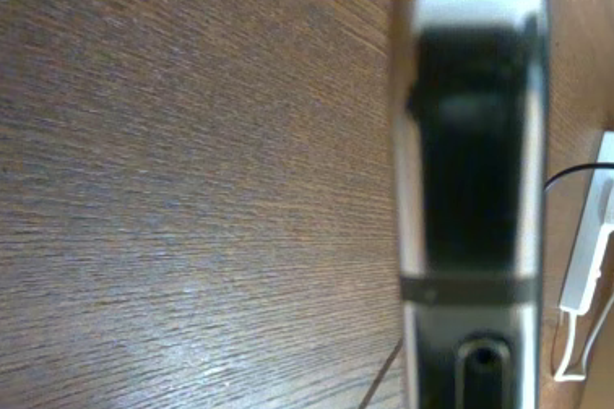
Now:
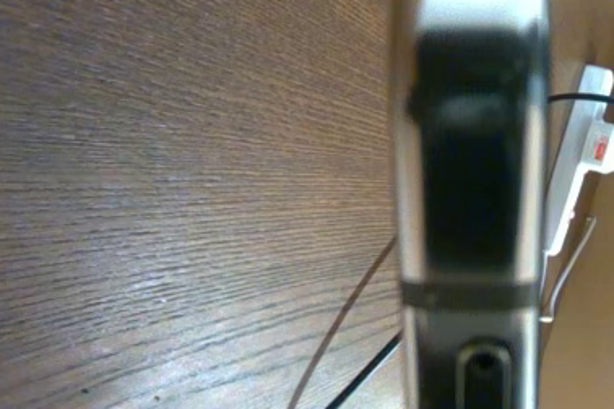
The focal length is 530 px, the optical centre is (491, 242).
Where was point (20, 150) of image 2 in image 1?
[124, 268]
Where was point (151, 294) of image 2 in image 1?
[217, 379]
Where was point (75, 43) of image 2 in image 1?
[169, 178]
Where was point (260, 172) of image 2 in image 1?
[309, 265]
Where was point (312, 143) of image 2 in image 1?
[353, 234]
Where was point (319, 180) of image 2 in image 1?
[359, 266]
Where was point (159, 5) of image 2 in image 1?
[232, 139]
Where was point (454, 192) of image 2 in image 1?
on the gripper
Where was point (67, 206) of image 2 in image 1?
[155, 310]
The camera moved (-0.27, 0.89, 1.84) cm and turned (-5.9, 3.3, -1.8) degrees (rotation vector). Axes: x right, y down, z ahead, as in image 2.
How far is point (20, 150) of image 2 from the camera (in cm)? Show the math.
In image 1: (124, 268)
Lens distortion: too large to triangulate
Depth ≈ 10.5 cm
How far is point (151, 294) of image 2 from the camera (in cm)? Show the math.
In image 1: (217, 379)
Lens distortion: small
Corrected for the turn = (217, 379) rotated by (5.9, -3.3, 1.8) degrees = (180, 316)
Disparity in x = 180 - 151 = 29 px
Pixels from centre = 180 - 491 = -311 px
Depth = (focal length * move right - pixels from centre * move ahead) / disparity = (530 * (-0.27) - (-311) * 1.84) / 29 = (-143.1 - (-572.24)) / 29 = 429.14 / 29 = 14.8 cm
